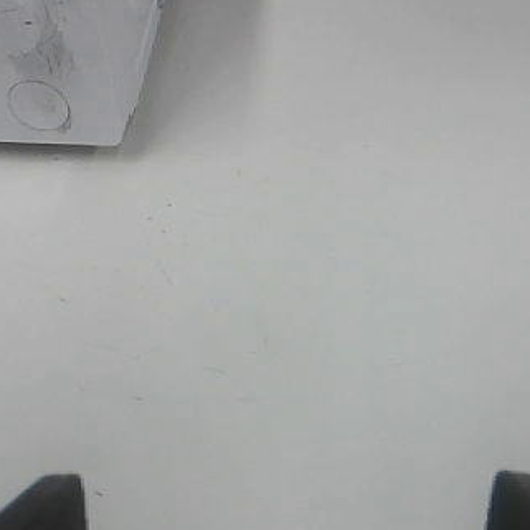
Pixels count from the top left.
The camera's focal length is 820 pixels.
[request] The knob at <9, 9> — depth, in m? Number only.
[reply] 0.433
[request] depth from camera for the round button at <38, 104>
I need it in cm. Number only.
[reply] 50.0
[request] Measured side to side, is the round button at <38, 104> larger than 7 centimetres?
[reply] no
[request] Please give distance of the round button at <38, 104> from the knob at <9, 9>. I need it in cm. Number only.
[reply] 7.4
